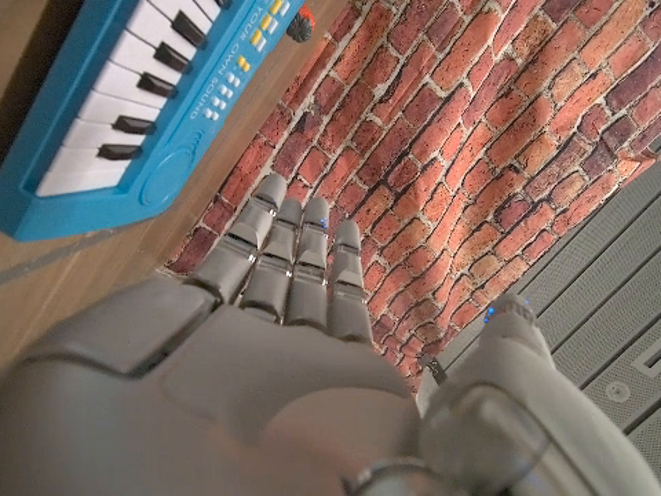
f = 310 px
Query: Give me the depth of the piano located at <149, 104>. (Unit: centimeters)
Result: 20.6 cm from the camera.
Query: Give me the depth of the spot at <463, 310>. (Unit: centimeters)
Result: 103.6 cm from the camera.
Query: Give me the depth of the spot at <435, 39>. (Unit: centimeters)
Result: 75.4 cm from the camera.
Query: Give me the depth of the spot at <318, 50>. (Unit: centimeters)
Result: 79.4 cm from the camera.
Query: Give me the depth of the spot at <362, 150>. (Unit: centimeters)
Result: 86.2 cm from the camera.
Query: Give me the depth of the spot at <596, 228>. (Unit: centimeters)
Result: 163.3 cm from the camera.
